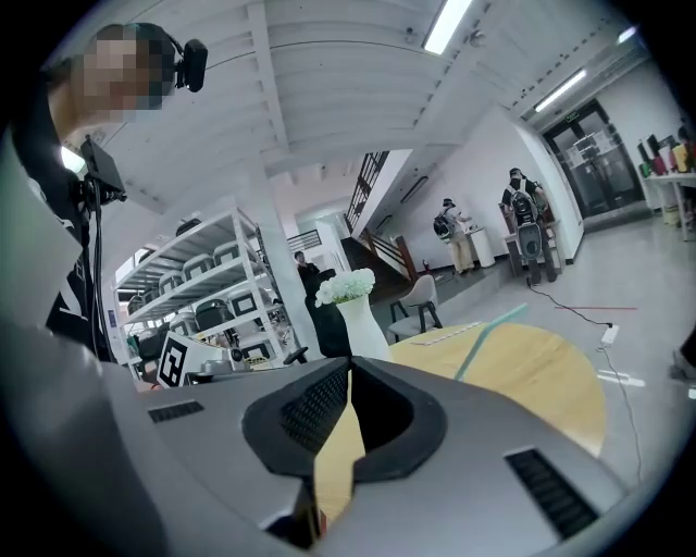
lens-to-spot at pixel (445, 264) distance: 4.17 metres.
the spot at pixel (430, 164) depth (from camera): 3.27 metres.
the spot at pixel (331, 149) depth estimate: 1.82 metres.
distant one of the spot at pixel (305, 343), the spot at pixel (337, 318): The spot at pixel (305, 343).
